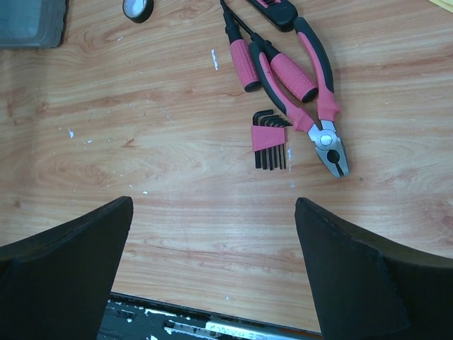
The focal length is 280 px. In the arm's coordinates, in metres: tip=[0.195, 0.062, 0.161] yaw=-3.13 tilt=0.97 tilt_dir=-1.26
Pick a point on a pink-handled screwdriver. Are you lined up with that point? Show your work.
Pink-handled screwdriver: pixel (243, 63)
Going straight down, the gripper lands at: (275, 192)
Offset right in the picture ≈ -0.027 m
Offset up in the picture ≈ 0.134 m
Picture right, in the arm's axes = (cos(yaw), sin(yaw)) = (cos(-3.13), sin(-3.13)) = (-1.000, -0.012)
Picture up, in the arm's axes = (-sin(yaw), cos(yaw)) = (0.012, -1.000)
Move = offset right × picture right + offset up × picture up = -0.027 × (-1.000, -0.012) + 0.134 × (0.012, -1.000) = (0.029, -0.134) m
Goal = tip + move = (0.195, 0.062) + (0.029, -0.134) = (0.224, -0.072) m
Distance to move = √(0.029² + (-0.134)²) = 0.137 m
Lined up (within 0.02 m)? 0.137 ≥ 0.02, so no
